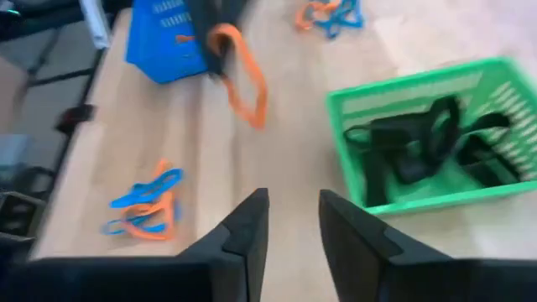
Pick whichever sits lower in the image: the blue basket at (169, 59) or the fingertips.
The fingertips.
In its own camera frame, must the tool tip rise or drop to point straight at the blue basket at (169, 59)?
Up.
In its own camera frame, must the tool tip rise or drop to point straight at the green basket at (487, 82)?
Up.
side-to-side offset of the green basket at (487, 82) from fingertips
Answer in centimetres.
17.5 centimetres right.
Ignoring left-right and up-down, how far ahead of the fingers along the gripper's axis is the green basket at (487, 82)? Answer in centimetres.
14.1 centimetres.
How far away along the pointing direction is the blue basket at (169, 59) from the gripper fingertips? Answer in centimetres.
26.4 centimetres.
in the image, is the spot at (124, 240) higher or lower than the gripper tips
Lower.
